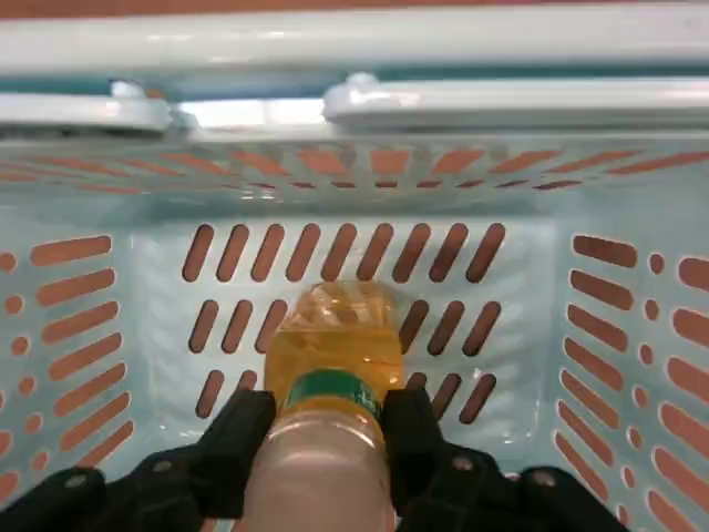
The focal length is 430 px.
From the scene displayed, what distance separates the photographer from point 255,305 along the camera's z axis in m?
0.269

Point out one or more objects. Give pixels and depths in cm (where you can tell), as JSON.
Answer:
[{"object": "juice bottle", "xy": [338, 339], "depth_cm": 17.0}, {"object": "green band", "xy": [331, 386]}, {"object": "blue basket", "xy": [532, 248], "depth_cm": 25.1}]

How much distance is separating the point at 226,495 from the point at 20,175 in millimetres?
126

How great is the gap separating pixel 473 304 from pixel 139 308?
0.208 m

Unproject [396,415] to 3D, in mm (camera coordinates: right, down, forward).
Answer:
(11, 41, 122)

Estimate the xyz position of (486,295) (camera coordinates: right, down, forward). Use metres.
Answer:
(0.078, 0.015, 0.259)

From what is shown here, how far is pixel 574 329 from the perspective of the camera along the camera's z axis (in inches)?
9.08

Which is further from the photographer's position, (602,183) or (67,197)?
(67,197)

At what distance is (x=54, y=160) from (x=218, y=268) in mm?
154

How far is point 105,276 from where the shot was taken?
0.244 meters

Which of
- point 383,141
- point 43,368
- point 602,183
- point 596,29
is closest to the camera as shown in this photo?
point 596,29

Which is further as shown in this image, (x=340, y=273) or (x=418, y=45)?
(x=340, y=273)

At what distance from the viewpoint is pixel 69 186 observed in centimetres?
17.7

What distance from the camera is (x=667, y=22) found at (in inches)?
2.68

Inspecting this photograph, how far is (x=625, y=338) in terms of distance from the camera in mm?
189

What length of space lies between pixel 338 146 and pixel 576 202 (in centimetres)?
17.3

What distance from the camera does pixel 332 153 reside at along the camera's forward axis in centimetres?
10.9

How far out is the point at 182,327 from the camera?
274 millimetres
